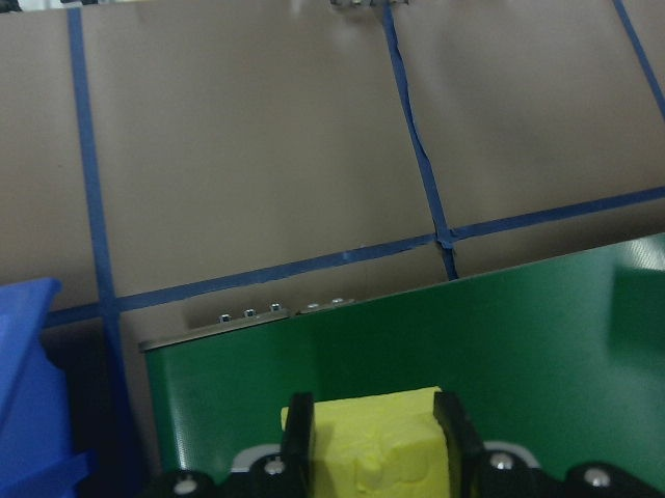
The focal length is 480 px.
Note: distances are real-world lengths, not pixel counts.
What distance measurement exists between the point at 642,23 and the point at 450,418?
474mm

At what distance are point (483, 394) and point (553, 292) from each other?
0.08 meters

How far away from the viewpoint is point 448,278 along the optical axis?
36.1 cm

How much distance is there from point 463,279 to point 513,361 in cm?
5.5

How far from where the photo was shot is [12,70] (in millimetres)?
351

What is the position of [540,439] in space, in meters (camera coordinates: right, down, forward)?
(0.115, 0.107, 0.270)

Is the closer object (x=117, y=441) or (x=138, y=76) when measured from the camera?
(x=117, y=441)

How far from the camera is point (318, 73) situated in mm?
386

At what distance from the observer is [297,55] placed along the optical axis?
387mm

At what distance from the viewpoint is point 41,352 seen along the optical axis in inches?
10.68

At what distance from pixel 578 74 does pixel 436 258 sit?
0.22 meters

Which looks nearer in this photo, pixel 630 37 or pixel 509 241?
pixel 509 241

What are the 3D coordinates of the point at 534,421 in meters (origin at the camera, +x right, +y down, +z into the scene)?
(0.112, 0.098, 0.272)

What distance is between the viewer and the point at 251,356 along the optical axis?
10.20 inches

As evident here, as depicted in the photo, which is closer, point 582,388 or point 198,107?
point 582,388

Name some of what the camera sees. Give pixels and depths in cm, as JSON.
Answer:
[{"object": "yellow block", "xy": [364, 447], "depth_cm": 13.4}]

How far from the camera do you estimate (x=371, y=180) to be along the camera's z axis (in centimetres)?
37.0

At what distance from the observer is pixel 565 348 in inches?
11.18
